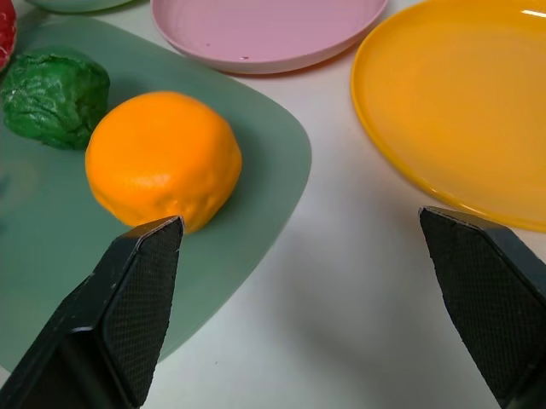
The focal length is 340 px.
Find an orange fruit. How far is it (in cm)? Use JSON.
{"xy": [164, 153], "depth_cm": 14.8}
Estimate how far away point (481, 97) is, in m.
0.224
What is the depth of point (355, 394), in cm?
14.5
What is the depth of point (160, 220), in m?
0.095
